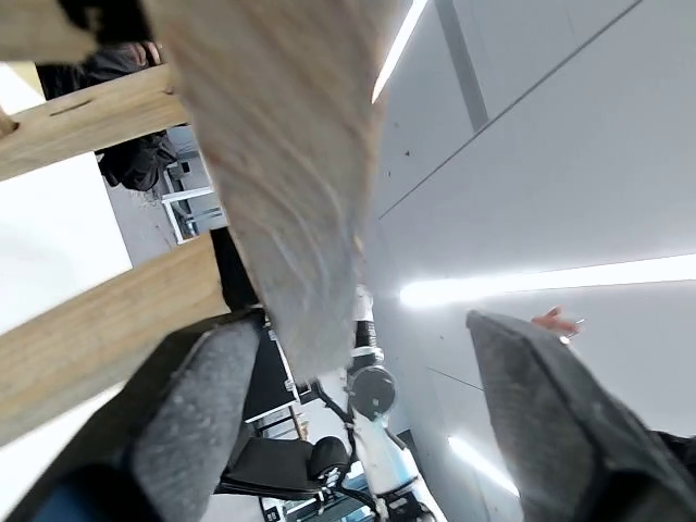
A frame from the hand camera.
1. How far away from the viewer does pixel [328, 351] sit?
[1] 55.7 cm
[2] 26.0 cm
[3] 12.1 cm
3
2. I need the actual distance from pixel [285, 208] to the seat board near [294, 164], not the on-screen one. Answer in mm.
10 mm
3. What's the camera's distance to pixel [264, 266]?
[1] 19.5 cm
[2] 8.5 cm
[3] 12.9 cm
2
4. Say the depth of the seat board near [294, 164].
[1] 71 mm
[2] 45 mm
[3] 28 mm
1
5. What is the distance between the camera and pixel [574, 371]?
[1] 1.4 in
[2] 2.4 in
2
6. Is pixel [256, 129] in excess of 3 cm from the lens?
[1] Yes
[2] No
1
